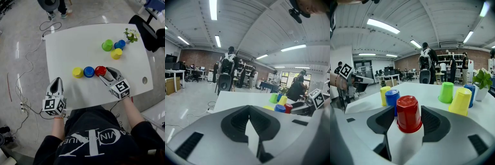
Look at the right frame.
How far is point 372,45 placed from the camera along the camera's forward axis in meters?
2.032

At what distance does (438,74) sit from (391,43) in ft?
11.007

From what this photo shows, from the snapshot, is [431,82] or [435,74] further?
[435,74]

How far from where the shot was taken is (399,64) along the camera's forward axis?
5.680m

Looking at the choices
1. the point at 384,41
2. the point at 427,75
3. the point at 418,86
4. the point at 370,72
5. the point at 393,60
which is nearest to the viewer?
the point at 418,86

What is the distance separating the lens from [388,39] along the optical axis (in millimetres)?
2050

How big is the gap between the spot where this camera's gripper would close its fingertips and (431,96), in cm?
19.2

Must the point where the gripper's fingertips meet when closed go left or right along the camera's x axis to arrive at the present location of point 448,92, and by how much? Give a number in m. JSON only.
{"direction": "right", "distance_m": 0.164}

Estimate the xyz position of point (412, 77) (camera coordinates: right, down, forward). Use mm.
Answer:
(-44, -452, 4714)

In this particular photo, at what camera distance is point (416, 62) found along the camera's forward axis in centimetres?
472.9

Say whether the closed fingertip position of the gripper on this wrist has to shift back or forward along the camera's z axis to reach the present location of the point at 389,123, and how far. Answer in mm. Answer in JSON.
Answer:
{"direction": "back", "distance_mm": 41}

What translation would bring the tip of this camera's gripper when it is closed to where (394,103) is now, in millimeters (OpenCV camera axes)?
(-35, 12, 28)

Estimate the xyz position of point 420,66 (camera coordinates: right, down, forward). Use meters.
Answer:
(0.234, -0.446, 1.334)

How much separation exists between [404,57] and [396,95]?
18.989ft

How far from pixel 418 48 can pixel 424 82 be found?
395.0 cm

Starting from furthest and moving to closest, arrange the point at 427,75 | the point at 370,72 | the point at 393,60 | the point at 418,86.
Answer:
the point at 393,60 → the point at 370,72 → the point at 427,75 → the point at 418,86

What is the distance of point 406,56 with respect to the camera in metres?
4.975

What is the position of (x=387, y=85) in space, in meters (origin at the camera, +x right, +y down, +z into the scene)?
(-1.354, 0.187, 2.442)

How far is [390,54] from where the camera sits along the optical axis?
3.705 m

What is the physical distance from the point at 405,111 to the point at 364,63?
19.923ft

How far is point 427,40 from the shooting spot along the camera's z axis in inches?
105.08

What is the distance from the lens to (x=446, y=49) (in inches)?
120.38

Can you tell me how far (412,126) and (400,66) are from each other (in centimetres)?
608.8

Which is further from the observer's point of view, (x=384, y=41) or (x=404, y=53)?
(x=404, y=53)

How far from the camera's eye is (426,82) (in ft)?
4.386

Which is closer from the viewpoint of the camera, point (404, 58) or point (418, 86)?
point (418, 86)

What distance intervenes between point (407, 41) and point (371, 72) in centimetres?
458.1
